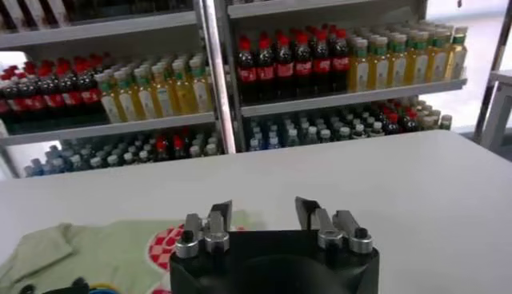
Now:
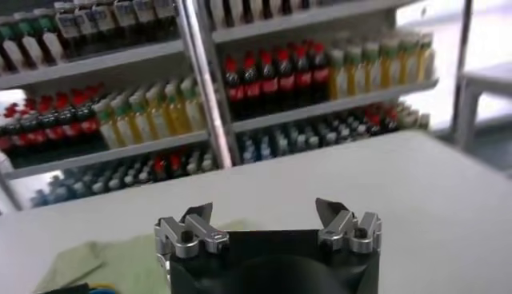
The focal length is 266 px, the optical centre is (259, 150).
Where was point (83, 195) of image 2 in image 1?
[79, 168]
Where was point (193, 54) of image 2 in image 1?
[205, 29]
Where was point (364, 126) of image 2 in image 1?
[380, 123]
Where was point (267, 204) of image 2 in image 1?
[276, 199]
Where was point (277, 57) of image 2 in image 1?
[294, 40]
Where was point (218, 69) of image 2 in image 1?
[231, 48]
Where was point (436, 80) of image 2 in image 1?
[464, 81]
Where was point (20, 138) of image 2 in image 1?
[17, 103]
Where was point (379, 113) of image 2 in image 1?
[397, 111]
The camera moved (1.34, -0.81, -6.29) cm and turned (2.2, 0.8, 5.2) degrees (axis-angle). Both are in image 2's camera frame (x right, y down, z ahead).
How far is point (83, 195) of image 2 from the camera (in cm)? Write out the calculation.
Same point in image 1: (79, 168)
Lens distortion: small
With the camera's turn undone = (79, 168) rotated by (-2.2, -0.8, -5.2) degrees = (76, 195)
Disparity in x = 76 - 83 = -7 px, too small to triangulate
Depth by eye ≈ 118.2 cm
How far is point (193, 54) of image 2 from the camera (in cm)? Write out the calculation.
Same point in image 1: (205, 29)
Lens distortion: small
With the camera's turn undone = (205, 29) rotated by (-2.2, -0.8, -5.2) degrees = (192, 46)
Disparity in y = 46 - 54 = -8 px, too small to triangulate
Depth by eye ≈ 88.5 cm
